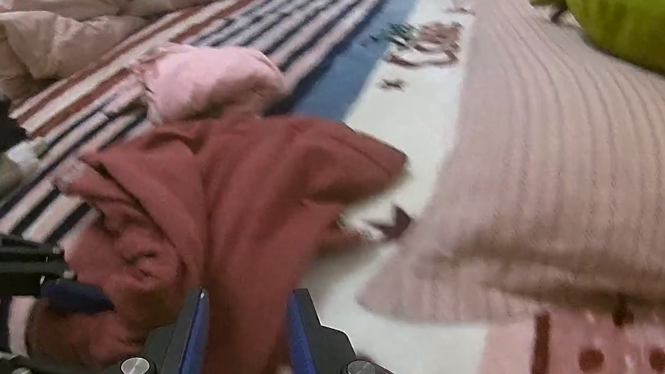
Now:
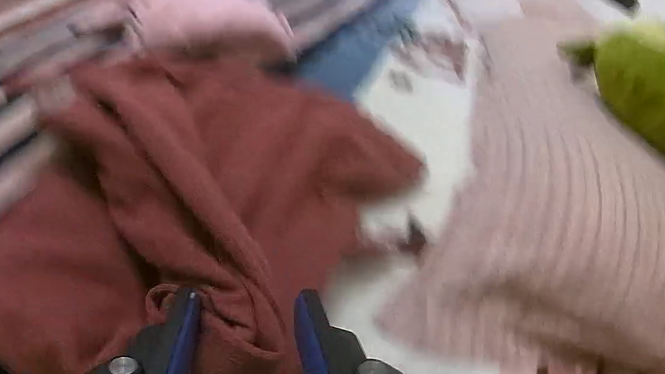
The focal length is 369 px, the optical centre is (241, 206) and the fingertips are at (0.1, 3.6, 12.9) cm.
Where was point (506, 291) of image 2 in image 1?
[481, 250]
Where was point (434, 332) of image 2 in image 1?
[411, 300]
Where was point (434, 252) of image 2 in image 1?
[415, 230]
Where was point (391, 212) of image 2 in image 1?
[376, 205]
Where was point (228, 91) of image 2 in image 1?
[229, 137]
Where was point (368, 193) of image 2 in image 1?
[352, 194]
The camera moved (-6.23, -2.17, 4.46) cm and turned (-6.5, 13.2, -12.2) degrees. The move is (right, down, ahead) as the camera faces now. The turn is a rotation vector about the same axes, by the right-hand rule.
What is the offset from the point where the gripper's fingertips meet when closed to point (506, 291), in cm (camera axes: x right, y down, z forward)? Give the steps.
In image 1: (481, 250)
Lens distortion: too large to triangulate
Depth by eye ≈ 16.3 cm
Right of the camera ≈ 14.8 cm
Down from the camera ≈ 4.8 cm
Offset = (right, down, depth) − fingertips = (14.8, 4.8, 16.3) − (0.1, 3.6, 12.9) = (14.7, 1.2, 3.4) cm
Between the fingers? no
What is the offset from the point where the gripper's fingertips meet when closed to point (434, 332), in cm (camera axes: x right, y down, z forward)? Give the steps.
In image 1: (411, 300)
Lens distortion: too large to triangulate
Depth by eye ≈ 16.9 cm
Right of the camera ≈ 10.3 cm
Down from the camera ≈ 6.7 cm
Offset = (right, down, depth) − fingertips = (10.3, 6.7, 16.9) − (0.1, 3.6, 12.9) = (10.2, 3.1, 4.0) cm
Between the fingers? no
